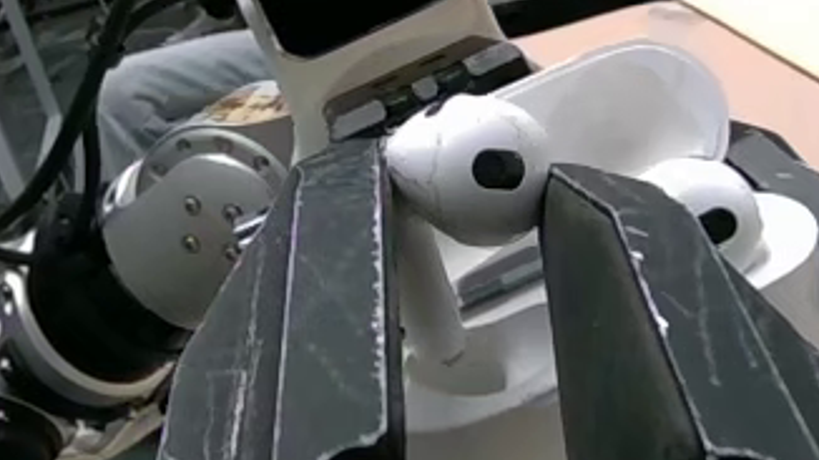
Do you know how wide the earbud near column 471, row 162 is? 1.6 centimeters
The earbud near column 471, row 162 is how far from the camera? 9.6 centimeters
